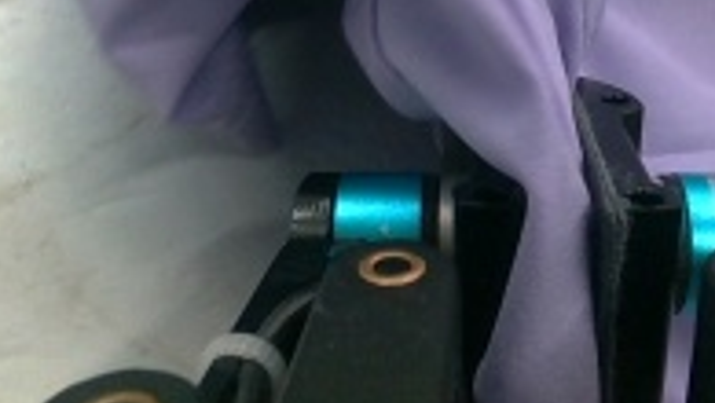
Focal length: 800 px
Q1. What's the z-distance of point 588,144 from the camera?
Options: 40 millimetres | 84 millimetres
A1. 84 millimetres

Q2. Find the depth of point 284,309.
Options: 48 millimetres | 139 millimetres | 236 millimetres | 81 millimetres
A2. 81 millimetres

Q3. What is the distance between the camera and point 166,27?
Options: 56 millimetres | 130 millimetres | 86 millimetres | 198 millimetres
A3. 86 millimetres

Q4. Tell me how far into the scene point 548,148 sits, measured from the camera.
Options: 75 millimetres | 8 millimetres | 36 millimetres | 17 millimetres
A4. 75 millimetres

Q5. Quick one: depth of point 119,258?
Options: 54 millimetres | 110 millimetres
A5. 110 millimetres

Q6. Point 533,302 is how far from the camera?
Options: 44 millimetres | 134 millimetres | 235 millimetres | 77 millimetres
A6. 77 millimetres

